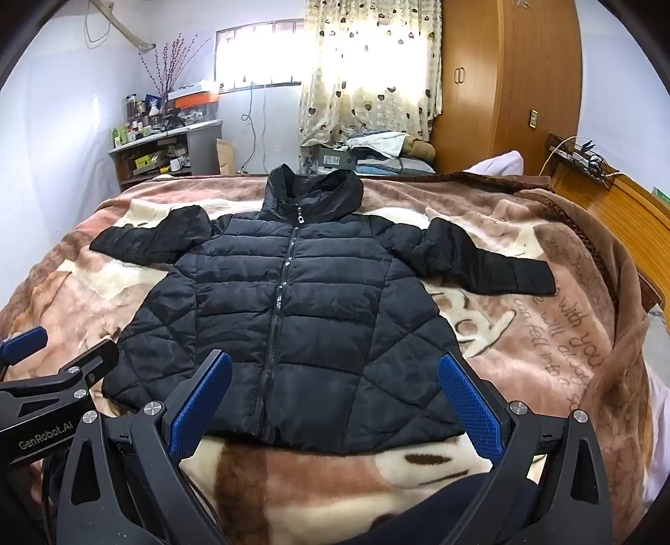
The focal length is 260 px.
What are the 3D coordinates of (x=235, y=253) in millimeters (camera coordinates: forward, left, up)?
(492, 194, 55)

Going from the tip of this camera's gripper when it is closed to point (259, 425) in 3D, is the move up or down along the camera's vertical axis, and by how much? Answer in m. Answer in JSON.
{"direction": "down", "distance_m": 0.122}

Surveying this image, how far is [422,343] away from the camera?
33.9 cm

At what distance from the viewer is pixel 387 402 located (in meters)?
0.28

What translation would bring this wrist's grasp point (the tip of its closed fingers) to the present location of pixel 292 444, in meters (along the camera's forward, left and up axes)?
(0.112, 0.046, -0.142)

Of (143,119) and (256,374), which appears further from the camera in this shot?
(143,119)

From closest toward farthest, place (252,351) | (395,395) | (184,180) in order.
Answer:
(395,395)
(252,351)
(184,180)

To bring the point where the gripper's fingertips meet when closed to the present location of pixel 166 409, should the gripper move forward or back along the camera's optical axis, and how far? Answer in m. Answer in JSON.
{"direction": "back", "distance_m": 0.063}

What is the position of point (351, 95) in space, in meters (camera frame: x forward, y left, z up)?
(1.332, -0.115, 1.178)

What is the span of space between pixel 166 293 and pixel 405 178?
0.92 meters

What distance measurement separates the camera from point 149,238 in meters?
0.52

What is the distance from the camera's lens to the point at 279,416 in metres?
0.26

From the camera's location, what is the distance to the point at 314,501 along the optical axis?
198 mm

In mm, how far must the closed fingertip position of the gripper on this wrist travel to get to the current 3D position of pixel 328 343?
212

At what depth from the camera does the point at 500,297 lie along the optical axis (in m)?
0.46

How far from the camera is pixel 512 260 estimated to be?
51.6 cm

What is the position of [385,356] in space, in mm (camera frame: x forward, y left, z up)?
(331, -69, -100)

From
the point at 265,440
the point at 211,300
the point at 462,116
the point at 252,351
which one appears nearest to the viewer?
the point at 265,440

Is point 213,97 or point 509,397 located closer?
point 509,397

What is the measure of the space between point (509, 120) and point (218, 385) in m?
1.24

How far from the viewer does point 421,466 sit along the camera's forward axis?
0.735 feet

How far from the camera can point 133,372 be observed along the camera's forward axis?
0.26 meters

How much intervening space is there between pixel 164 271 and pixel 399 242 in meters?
0.51

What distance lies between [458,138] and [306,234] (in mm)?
1114

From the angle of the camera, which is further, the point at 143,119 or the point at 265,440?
the point at 143,119

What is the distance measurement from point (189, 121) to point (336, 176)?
1.39 meters

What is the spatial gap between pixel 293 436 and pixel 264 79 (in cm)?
193.3
